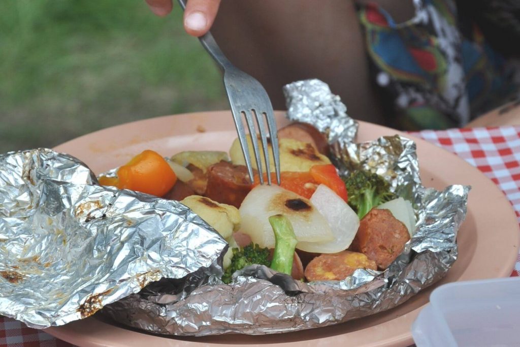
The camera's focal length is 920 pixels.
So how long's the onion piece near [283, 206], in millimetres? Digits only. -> 48
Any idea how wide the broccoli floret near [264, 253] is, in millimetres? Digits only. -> 29
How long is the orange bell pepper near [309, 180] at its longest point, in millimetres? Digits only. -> 50
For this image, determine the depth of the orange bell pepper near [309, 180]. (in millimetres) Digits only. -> 522
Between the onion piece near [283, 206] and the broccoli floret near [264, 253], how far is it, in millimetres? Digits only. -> 29
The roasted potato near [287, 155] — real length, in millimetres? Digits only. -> 59
